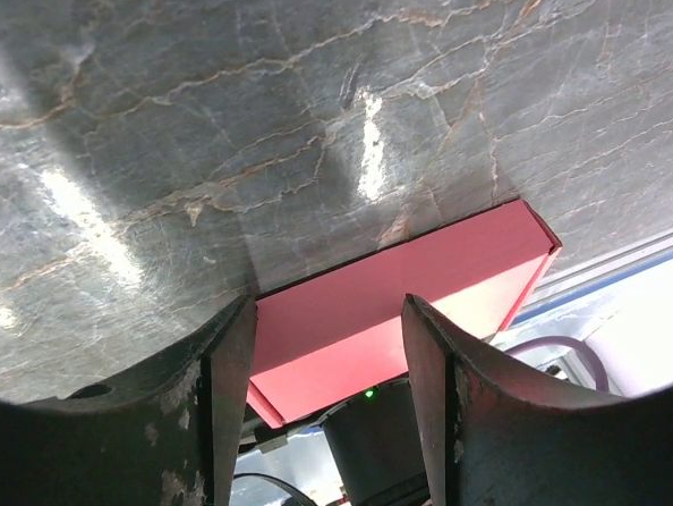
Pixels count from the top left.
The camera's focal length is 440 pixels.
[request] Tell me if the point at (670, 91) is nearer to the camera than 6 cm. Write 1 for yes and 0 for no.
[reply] 0
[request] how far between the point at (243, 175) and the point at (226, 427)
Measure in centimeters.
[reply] 6 cm
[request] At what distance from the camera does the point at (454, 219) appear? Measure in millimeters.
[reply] 168 mm
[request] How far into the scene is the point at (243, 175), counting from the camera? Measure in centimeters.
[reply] 11 cm
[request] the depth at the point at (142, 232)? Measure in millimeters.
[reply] 110 mm
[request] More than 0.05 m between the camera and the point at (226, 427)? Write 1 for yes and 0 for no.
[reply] 1
